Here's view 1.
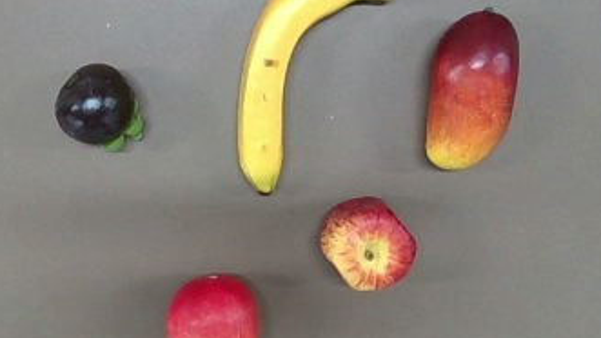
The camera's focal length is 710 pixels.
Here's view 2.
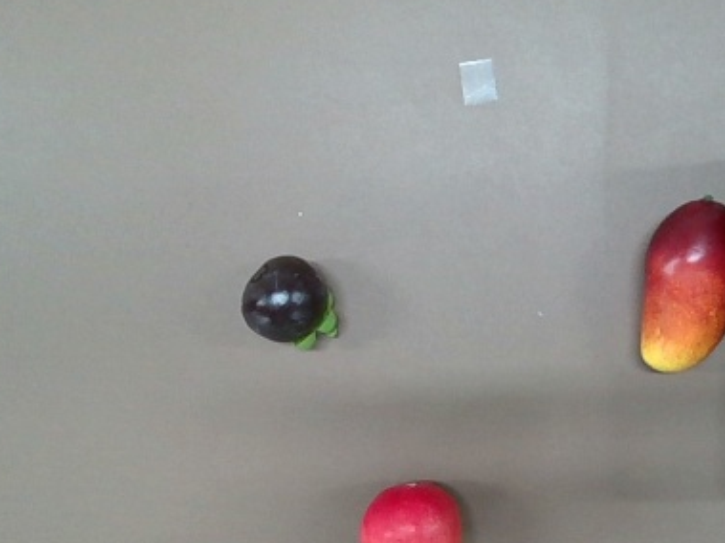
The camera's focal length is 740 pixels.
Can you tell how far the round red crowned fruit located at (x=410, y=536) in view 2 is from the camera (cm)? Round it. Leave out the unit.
53
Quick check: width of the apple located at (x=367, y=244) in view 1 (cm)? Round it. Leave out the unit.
6
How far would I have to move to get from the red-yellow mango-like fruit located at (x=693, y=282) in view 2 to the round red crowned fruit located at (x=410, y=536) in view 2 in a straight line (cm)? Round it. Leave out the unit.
26
